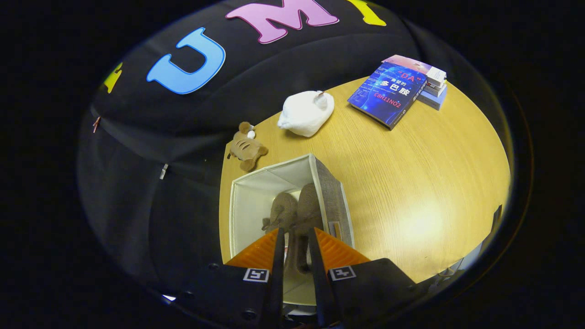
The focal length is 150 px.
Check whether the spot at x=293, y=172 lies at a greater depth than the spot at x=226, y=113. Reply YES or NO. NO
I need to know which is nearer the camera, the spot at x=191, y=233 or the spot at x=275, y=143. spot at x=275, y=143
Looking at this photo, is the spot at x=187, y=161 or the spot at x=297, y=113 farther from where the picture was taken? spot at x=187, y=161
What distance separates the spot at x=356, y=233 from the camera? In centimetres, please. Roughly is fine. Just the number. 29
